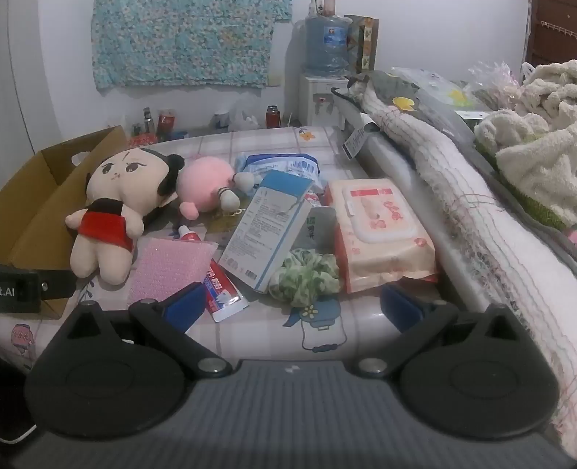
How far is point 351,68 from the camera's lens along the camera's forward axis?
1518 mm

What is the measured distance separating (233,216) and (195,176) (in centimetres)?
9.0

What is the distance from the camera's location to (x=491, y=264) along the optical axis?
0.220 m

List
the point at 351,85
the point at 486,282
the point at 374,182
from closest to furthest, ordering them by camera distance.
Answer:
the point at 486,282
the point at 374,182
the point at 351,85

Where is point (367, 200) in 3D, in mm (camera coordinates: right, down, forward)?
(106, -45, 349)

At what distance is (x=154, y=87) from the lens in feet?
5.087

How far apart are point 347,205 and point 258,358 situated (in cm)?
21.7

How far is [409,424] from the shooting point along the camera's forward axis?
37 mm

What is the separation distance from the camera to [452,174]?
29.5 centimetres

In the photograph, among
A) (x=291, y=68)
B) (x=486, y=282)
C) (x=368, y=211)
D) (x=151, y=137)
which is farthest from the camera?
(x=291, y=68)

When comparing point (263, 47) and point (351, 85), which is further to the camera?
point (263, 47)

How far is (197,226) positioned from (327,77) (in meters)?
1.534

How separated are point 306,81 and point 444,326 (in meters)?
1.806

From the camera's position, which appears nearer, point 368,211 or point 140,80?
point 368,211

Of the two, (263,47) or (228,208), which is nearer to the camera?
(228,208)

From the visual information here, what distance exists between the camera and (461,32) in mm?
1367

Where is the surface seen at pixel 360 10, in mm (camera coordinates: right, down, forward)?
(474, -1486, 1289)

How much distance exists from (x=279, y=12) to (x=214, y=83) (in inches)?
26.56

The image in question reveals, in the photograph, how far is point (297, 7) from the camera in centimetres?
131.3

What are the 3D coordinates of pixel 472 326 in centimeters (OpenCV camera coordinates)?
(5.9, 3.0, 6.8)

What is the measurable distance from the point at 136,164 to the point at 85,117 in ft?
5.617

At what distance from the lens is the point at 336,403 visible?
0.148 ft

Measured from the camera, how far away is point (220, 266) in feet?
1.049
